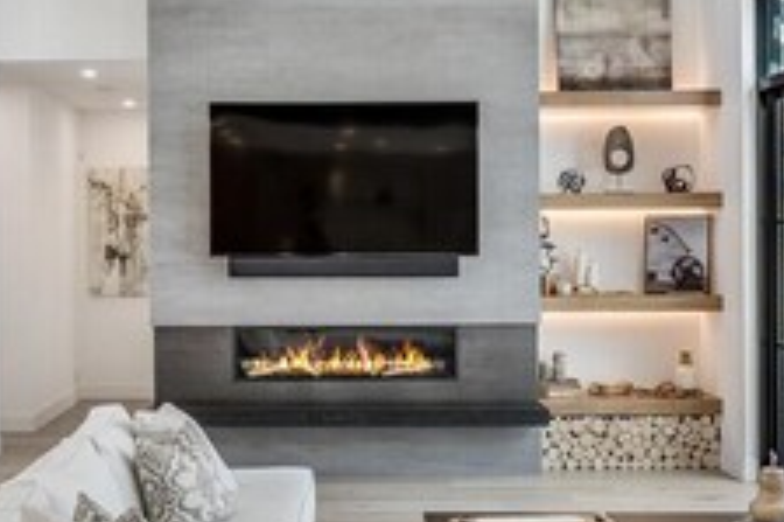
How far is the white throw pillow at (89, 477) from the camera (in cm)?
348.6
